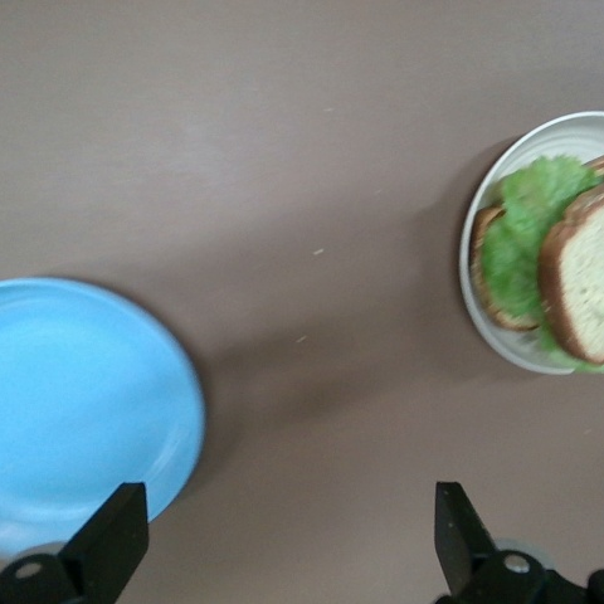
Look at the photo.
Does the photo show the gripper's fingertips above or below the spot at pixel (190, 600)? above
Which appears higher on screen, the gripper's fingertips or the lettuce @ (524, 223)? the lettuce @ (524, 223)
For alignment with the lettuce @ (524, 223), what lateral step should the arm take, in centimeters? 14.7 centimeters right
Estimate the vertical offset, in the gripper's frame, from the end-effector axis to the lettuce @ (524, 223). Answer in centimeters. 10.5 centimeters up
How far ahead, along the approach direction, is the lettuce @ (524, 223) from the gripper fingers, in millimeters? ~179 millimeters
